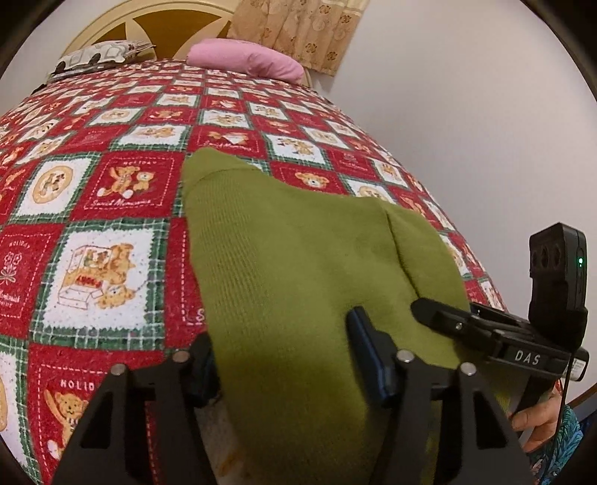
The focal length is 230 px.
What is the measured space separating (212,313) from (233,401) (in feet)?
0.117

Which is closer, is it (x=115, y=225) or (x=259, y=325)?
(x=259, y=325)

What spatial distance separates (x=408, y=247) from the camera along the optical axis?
6.69 inches

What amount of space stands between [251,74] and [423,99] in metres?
1.138

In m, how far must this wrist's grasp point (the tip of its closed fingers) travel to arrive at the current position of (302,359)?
0.052

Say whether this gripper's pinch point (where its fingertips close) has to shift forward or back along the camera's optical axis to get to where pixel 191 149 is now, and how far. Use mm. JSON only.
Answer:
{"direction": "forward", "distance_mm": 80}

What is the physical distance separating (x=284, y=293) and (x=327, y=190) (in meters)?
0.184

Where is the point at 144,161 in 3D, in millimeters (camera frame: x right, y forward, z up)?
(-142, 175, 91)

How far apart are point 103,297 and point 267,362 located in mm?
97

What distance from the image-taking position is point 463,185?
0.963 m

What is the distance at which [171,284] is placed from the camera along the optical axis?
0.116 meters

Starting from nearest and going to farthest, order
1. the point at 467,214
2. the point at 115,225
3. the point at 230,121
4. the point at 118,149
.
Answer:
the point at 115,225 < the point at 118,149 < the point at 230,121 < the point at 467,214

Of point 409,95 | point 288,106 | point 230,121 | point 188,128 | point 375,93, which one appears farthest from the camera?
point 375,93

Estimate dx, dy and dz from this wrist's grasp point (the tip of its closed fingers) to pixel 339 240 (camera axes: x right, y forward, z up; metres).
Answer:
(0.032, 0.017, 0.045)

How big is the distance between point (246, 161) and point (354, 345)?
210 mm

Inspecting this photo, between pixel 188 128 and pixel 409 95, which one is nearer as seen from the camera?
pixel 188 128

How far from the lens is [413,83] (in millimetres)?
1096

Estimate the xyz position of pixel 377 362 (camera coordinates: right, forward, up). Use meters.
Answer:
(0.032, 0.075, -0.040)

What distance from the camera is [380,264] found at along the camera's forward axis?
0.156 meters

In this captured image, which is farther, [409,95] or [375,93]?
[375,93]

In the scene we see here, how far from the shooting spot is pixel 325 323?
9.5 cm

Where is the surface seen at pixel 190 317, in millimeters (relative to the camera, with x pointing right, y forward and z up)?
(-53, 109, -32)

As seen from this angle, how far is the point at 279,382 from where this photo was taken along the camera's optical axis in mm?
72

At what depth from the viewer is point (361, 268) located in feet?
0.464

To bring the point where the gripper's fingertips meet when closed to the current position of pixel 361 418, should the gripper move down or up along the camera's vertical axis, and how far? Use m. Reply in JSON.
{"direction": "down", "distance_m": 0.030}

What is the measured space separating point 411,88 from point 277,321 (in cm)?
180.3

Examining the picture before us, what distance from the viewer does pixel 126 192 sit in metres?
0.144
